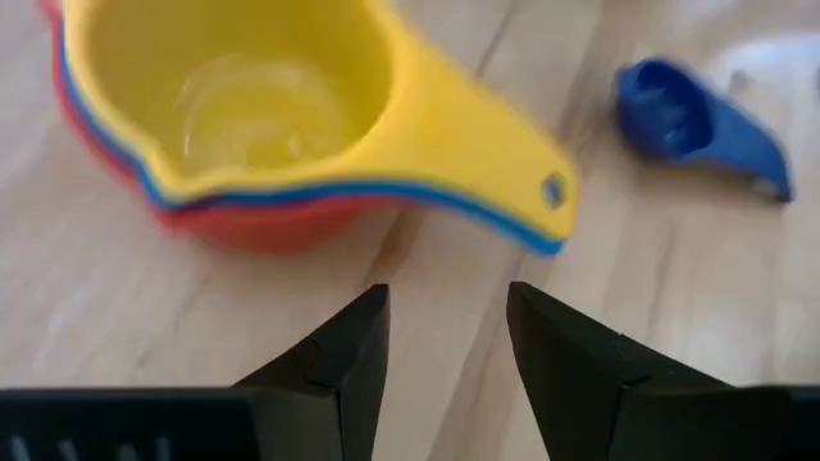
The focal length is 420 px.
1. What planar move lines the claw up with the yellow measuring cup @ <279, 101>, no forward motion?
Just 0.054 m to the left and 0.050 m up.
2. What's the approach-axis offset to the yellow measuring cup @ <279, 101> from the fingertips?
Around 0.046 m to go.
